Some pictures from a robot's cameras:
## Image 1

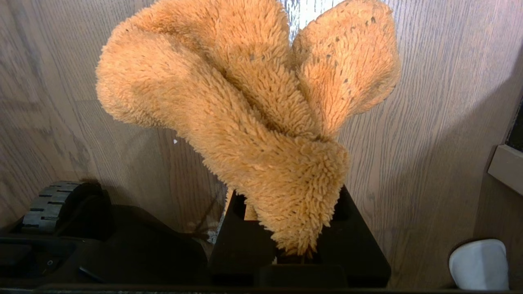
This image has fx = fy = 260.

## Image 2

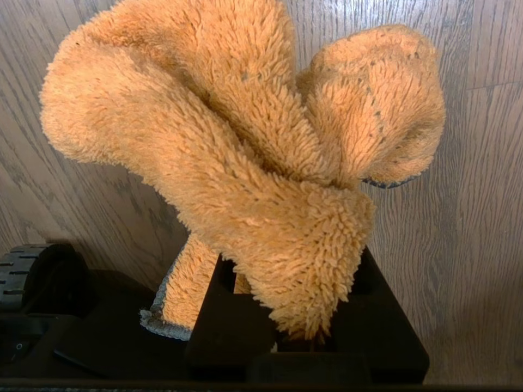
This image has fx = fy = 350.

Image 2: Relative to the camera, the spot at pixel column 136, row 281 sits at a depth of 55.1 cm.
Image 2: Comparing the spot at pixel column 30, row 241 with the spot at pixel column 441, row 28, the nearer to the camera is the spot at pixel column 441, row 28.
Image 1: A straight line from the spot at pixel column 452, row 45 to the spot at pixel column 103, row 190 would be 65.1 cm long.
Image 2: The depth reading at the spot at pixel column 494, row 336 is 58.0 cm.
